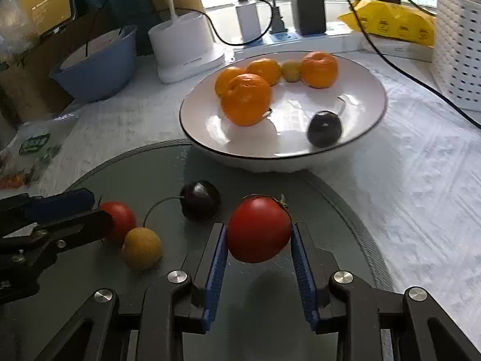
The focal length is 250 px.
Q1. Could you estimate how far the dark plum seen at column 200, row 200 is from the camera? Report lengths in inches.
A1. The dark plum seen at column 200, row 200 sits about 6 in away.

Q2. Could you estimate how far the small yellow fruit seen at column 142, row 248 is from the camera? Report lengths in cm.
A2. 13 cm, roughly.

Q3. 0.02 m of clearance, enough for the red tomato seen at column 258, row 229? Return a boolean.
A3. false

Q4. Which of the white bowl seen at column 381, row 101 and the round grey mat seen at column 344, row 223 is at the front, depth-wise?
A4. The round grey mat is nearer.

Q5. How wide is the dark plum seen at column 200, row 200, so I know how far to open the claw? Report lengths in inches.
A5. Somewhere near 1 in.

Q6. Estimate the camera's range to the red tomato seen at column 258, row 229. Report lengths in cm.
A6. Looks like 11 cm.

